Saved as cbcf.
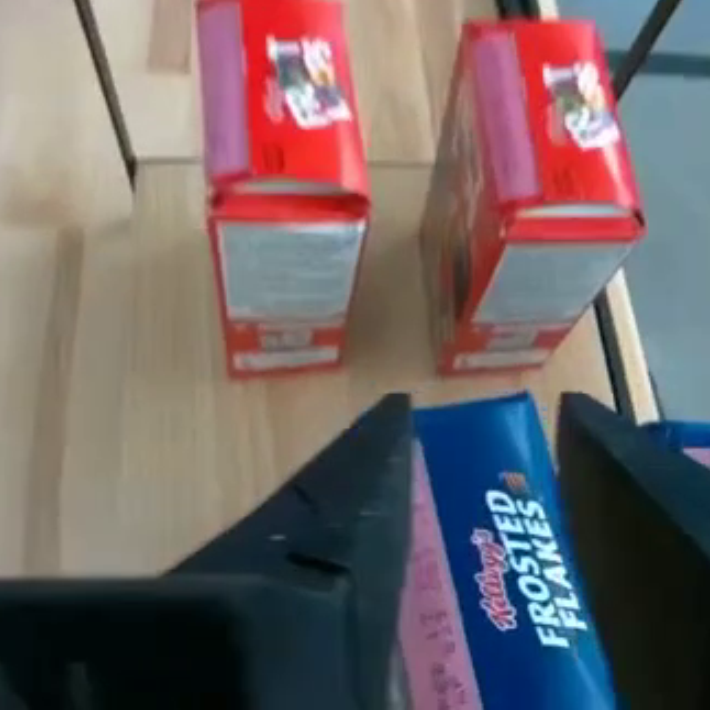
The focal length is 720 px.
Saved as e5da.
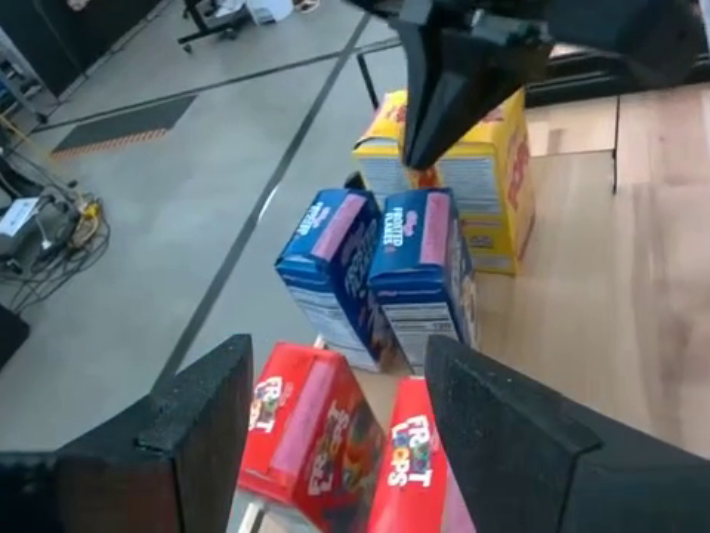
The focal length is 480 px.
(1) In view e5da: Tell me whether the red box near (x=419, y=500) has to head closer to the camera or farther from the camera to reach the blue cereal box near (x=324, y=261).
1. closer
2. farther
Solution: 2
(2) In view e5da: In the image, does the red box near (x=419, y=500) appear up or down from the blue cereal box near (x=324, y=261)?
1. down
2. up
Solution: 1
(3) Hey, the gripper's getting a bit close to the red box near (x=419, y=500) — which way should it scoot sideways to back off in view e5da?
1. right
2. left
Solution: 2
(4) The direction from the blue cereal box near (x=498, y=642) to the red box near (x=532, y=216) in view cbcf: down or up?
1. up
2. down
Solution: 1
